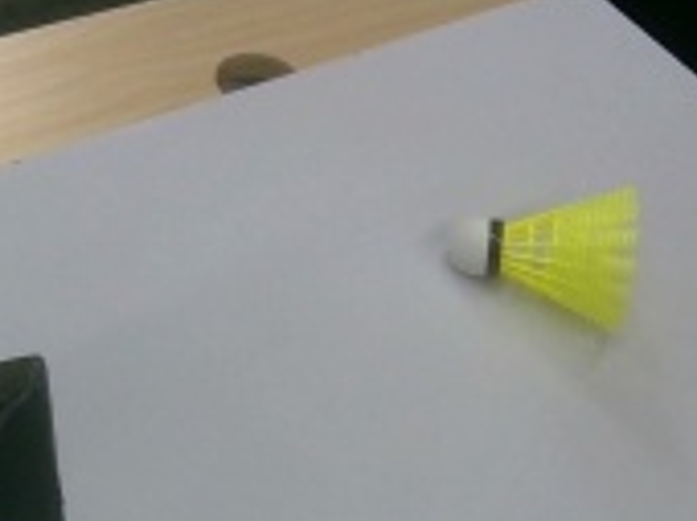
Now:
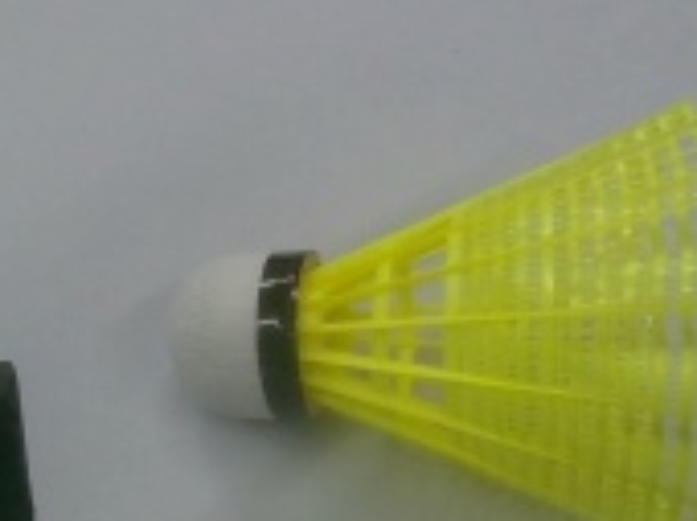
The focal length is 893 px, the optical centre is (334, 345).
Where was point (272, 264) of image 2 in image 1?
[492, 222]
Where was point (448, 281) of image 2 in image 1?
[553, 233]
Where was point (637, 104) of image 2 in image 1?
[614, 173]
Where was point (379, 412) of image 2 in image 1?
[523, 275]
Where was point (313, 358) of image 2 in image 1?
[504, 254]
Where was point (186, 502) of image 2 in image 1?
[450, 301]
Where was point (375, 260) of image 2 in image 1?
[527, 224]
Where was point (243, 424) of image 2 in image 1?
[465, 279]
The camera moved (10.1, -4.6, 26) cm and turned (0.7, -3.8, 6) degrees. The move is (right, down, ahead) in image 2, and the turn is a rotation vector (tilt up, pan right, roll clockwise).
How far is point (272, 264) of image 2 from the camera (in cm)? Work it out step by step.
In image 1: (492, 222)
Lens distortion: small
Corrected for the turn = (492, 222) rotated by (-0.7, 3.8, -6) degrees = (540, 212)
Shift in x = 540 - 272 = 268 px
Pixels from centre = 540 - 334 = 206 px
Depth = (focal length × move right - pixels from centre × move ahead) / shift = (893 × 10.1 - 206 × 26) / 268 = (9019.3 - 5356) / 268 = 3663.3 / 268 = 13.7 cm
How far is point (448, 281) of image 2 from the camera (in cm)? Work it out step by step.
In image 1: (553, 233)
Lens distortion: small
Corrected for the turn = (553, 233) rotated by (-0.7, 3.8, -6) degrees = (604, 216)
Shift in x = 604 - 448 = 156 px
Pixels from centre = 604 - 334 = 270 px
Depth = (focal length × move right - pixels from centre × move ahead) / shift = (893 × 10.1 - 270 × 26) / 156 = (9019.3 - 7020) / 156 = 1999.3 / 156 = 12.8 cm
